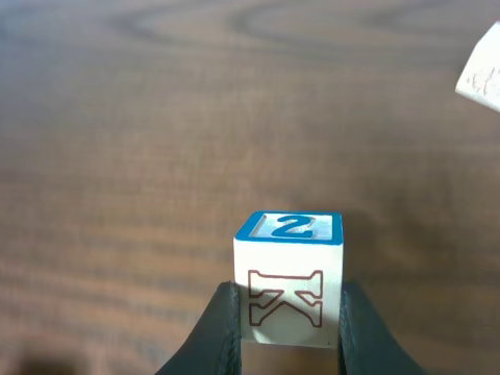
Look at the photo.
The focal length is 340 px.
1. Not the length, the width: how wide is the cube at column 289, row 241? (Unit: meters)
0.028 metres.
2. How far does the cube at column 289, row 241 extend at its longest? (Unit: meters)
0.039 metres.
